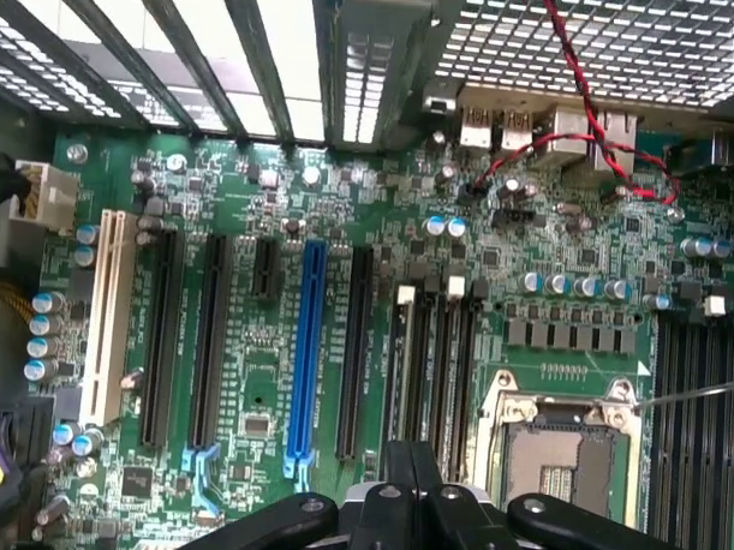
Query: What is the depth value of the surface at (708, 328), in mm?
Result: 213
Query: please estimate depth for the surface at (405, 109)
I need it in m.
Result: 0.204
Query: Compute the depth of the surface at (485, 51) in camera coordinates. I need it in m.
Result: 0.158
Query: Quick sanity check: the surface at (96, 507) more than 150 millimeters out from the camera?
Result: Yes
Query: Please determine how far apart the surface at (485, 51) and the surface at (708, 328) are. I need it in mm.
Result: 163
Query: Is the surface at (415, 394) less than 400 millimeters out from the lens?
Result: Yes
